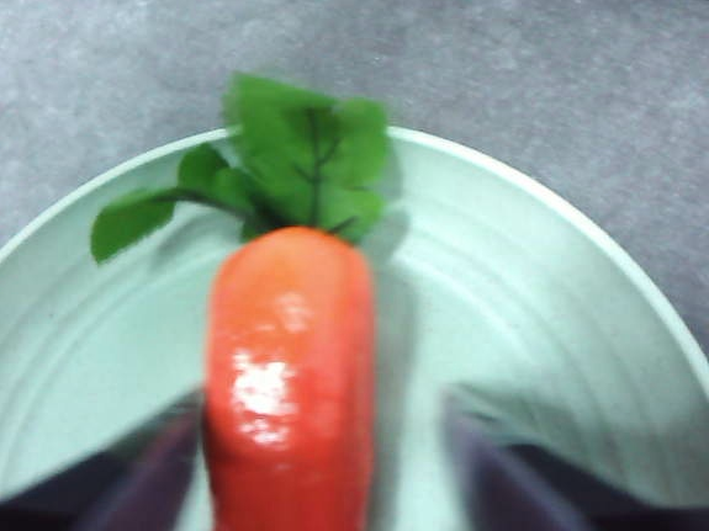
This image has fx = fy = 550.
Suppose the plate at pixel (x=509, y=301) moved straight down the image without any sideways drift. Would it end up in the left half of the frame?
(A) no (B) yes
=> (A)
Measured horizontally, which side edge of the photo is a longer distance from the plate at pixel (x=509, y=301): right or left?
(A) right (B) left
=> (B)
